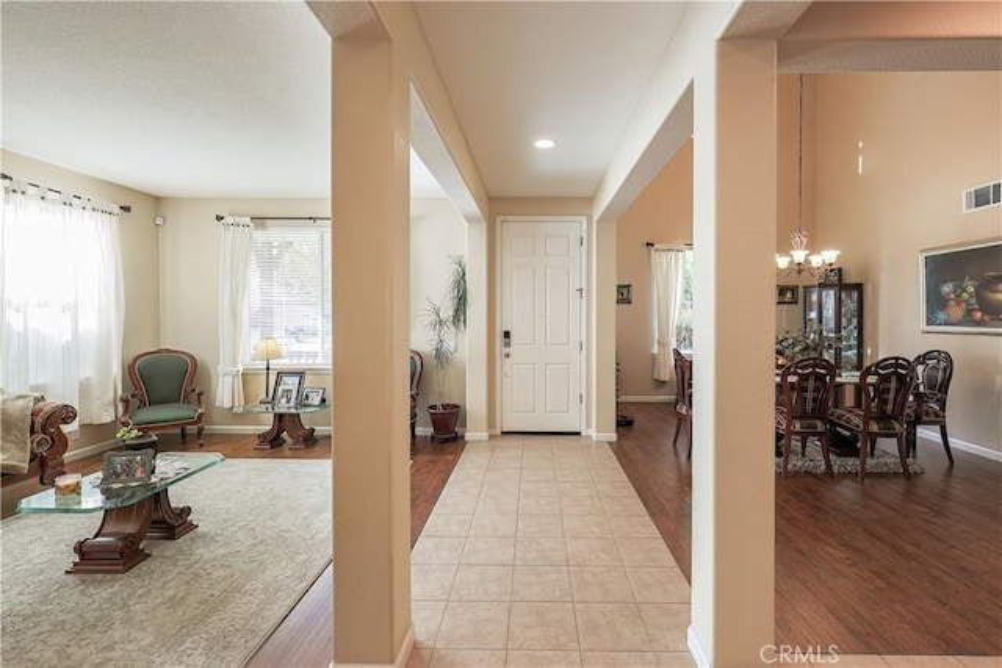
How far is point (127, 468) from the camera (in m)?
2.76
